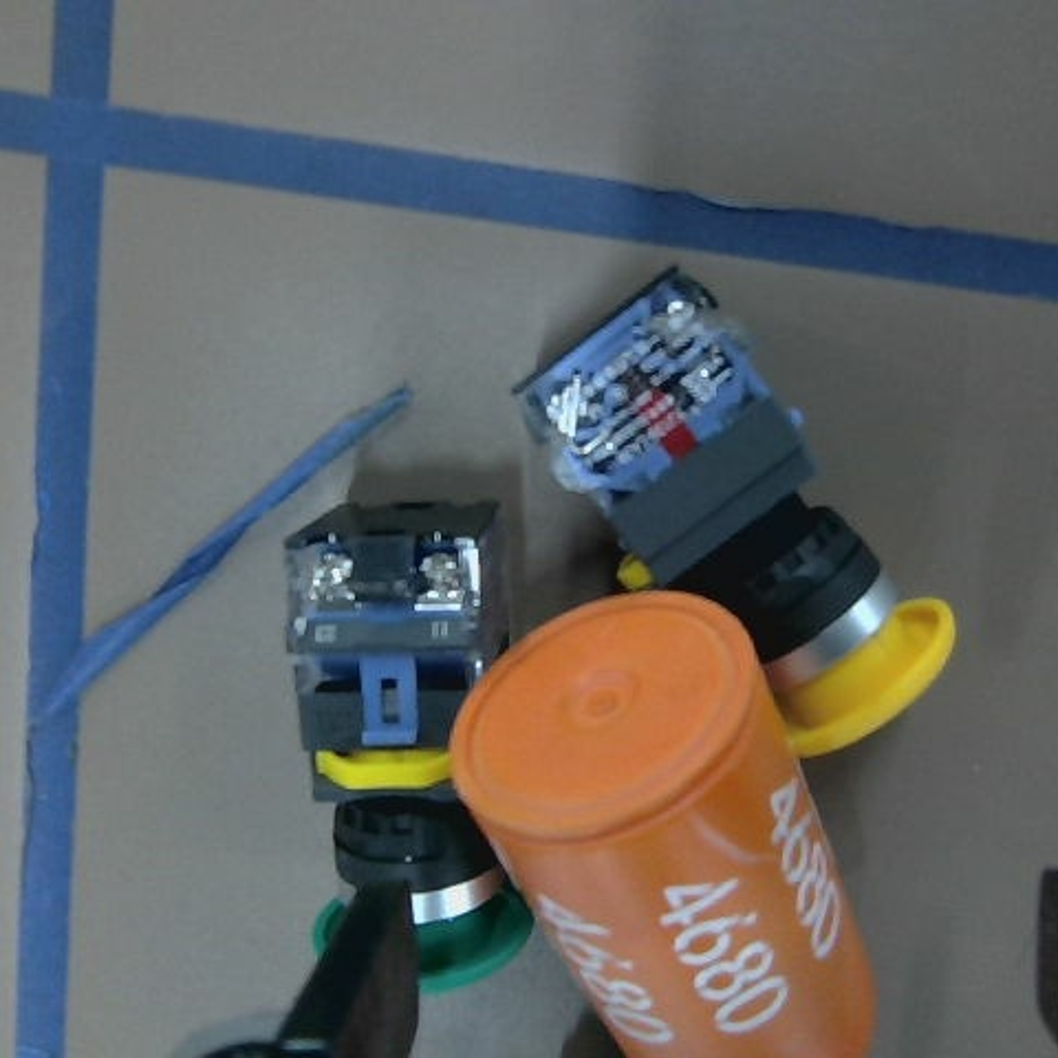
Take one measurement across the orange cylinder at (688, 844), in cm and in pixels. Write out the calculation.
Real size: about 4.2 cm
Endpoints: (531, 907), (810, 796)
Apparent size = sqrt((810 - 531)^2 + (907 - 796)^2) = 300 px
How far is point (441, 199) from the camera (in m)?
0.18
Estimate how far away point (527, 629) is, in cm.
19.2
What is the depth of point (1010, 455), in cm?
18.8
